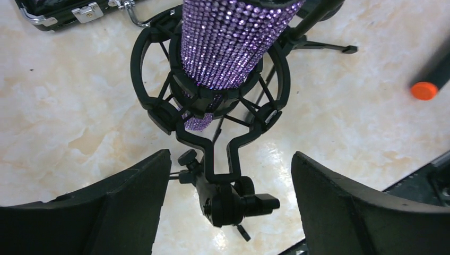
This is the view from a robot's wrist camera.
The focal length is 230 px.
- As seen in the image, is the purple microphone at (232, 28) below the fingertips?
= no
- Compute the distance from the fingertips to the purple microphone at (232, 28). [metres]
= 0.089
